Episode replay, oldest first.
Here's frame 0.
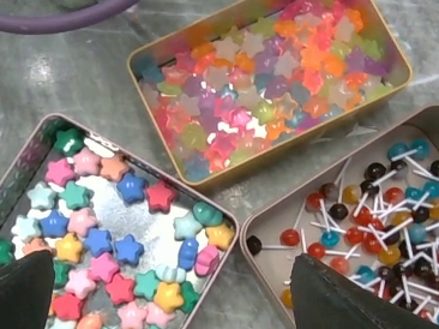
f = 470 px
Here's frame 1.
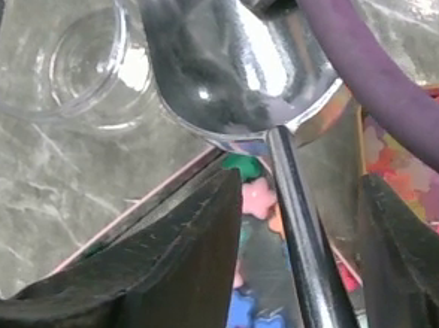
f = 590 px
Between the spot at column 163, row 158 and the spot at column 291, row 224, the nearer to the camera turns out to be the spot at column 291, row 224.
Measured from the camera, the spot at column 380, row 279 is 9.1 centimeters away.
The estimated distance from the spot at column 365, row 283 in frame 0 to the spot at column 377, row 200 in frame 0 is 6.7 centimeters.
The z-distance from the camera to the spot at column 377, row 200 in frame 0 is 38.4 centimeters.
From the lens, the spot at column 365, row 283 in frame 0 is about 36.4 centimeters away.
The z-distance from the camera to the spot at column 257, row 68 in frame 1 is 18.2 centimeters.
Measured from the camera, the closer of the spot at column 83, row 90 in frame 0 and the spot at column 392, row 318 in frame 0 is the spot at column 392, row 318 in frame 0.
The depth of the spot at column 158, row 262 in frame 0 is 36.8 centimeters.
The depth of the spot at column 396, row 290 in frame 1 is 7.6 centimeters.
